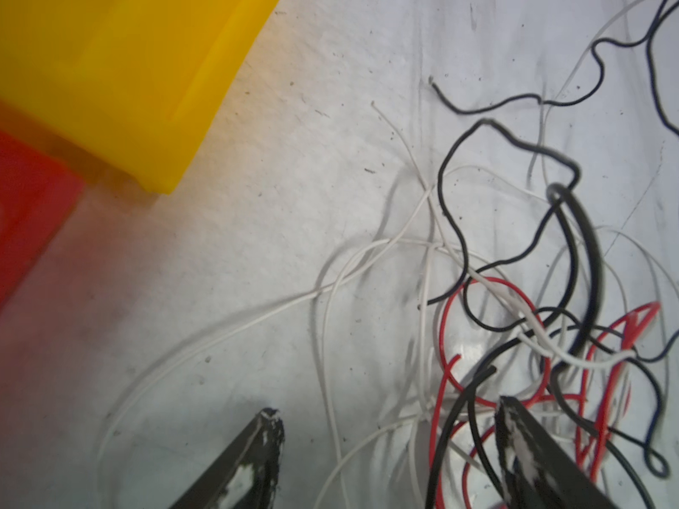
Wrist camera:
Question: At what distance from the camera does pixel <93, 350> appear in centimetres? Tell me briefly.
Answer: The depth at pixel <93, 350> is 10.0cm.

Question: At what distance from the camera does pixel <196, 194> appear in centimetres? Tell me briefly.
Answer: The depth at pixel <196, 194> is 11.2cm.

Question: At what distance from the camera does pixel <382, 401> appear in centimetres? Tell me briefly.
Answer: The depth at pixel <382, 401> is 10.5cm.

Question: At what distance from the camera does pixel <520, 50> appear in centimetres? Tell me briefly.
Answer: The depth at pixel <520, 50> is 14.2cm.

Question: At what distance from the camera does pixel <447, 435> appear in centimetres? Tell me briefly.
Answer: The depth at pixel <447, 435> is 9.8cm.

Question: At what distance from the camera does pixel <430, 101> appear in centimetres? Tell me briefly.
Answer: The depth at pixel <430, 101> is 13.1cm.

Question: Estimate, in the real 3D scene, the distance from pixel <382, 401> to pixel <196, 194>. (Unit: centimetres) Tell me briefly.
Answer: As the crow flies, pixel <382, 401> to pixel <196, 194> is 9.9cm.

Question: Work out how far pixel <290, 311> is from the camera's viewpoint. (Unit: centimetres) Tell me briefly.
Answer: From the viewpoint of this photo, pixel <290, 311> is 10.8cm away.

